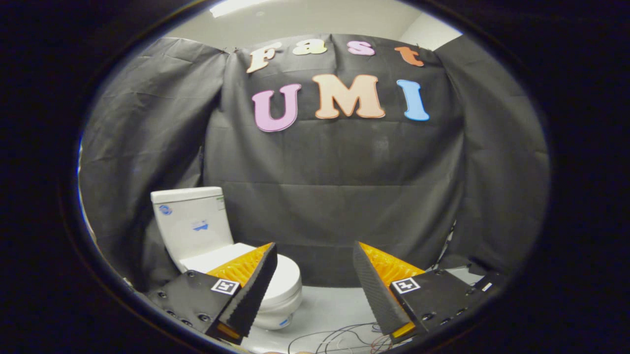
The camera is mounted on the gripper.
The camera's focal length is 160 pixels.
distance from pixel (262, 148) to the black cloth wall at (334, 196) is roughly 46.8 cm
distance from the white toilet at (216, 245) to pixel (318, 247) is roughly 50.6 cm
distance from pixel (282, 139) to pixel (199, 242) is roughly 67.7 cm
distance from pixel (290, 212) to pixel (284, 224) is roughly 8.7 cm
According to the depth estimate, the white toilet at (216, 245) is 58.0 cm from the camera.
